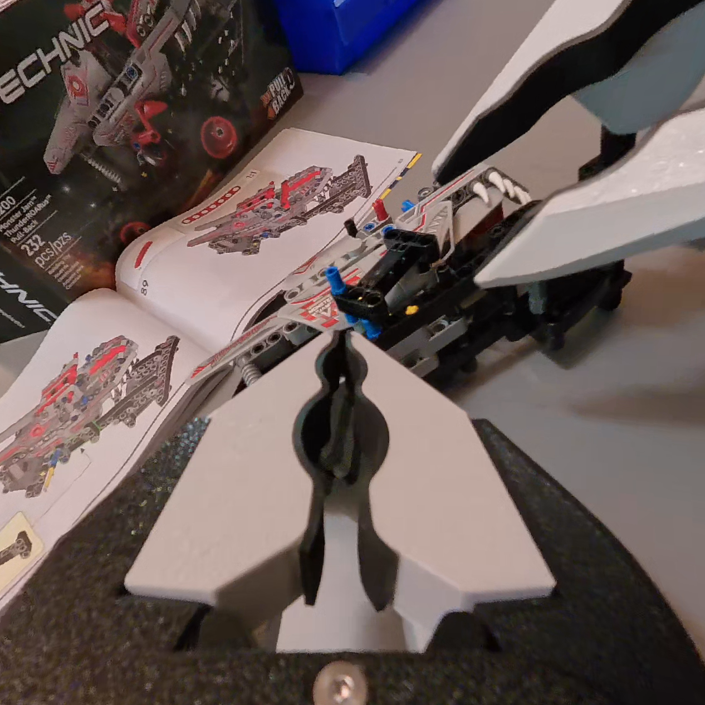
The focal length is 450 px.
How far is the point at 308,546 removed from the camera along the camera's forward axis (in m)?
0.069

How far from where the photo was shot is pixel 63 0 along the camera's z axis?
0.243 meters

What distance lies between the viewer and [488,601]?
61mm

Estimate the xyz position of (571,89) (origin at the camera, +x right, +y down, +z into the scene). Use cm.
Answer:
(5.7, -6.8, 12.3)

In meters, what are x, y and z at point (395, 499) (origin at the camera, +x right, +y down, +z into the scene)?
(0.008, 0.026, 0.077)

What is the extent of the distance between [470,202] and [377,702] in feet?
0.570

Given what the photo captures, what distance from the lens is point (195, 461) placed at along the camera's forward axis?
84mm

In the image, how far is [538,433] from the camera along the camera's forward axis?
18.9 cm

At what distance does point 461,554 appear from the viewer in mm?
67

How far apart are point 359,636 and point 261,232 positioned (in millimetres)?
243

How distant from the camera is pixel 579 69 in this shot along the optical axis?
118mm

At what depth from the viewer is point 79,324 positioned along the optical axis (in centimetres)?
27.9

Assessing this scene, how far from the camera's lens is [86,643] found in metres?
0.055

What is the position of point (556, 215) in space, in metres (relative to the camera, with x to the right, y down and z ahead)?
(0.047, -0.031, 0.106)
